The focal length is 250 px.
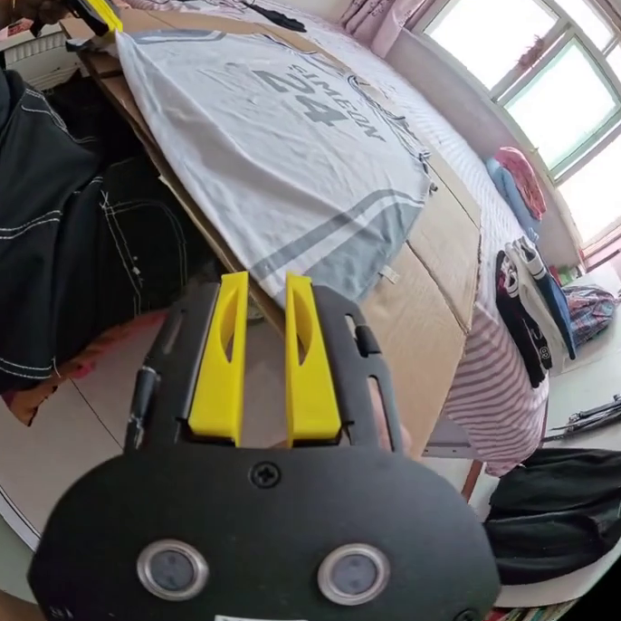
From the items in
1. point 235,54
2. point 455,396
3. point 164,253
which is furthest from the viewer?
point 455,396

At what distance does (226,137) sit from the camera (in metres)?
0.313

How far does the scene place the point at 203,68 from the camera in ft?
1.128

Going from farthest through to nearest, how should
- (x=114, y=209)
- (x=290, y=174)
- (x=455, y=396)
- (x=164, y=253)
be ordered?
(x=455, y=396) > (x=290, y=174) > (x=164, y=253) > (x=114, y=209)

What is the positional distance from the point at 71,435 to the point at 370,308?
2.992ft

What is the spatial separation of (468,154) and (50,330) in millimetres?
2693

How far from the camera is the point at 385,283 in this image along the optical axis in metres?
0.400

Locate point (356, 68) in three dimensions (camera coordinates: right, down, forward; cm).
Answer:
(36.6, -148.2, 113.4)

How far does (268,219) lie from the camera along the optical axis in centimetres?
30.7

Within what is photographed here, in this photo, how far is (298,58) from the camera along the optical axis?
622mm

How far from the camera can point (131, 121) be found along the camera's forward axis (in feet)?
0.794

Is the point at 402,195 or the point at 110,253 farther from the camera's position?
the point at 402,195

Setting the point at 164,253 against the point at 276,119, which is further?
the point at 276,119

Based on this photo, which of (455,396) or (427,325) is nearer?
(427,325)

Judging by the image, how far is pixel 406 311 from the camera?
0.413 m

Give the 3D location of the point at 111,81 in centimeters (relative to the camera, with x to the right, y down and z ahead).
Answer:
(-33.8, -40.3, 23.1)

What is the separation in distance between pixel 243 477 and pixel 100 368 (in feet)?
2.871

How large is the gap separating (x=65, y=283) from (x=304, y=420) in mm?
306

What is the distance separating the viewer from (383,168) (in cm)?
54.8

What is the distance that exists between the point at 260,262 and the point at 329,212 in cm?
16.0

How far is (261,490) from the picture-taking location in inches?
1.81

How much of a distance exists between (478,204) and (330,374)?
152.7 centimetres

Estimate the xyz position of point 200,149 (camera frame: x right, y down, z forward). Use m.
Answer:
(-0.147, -0.221, 0.282)
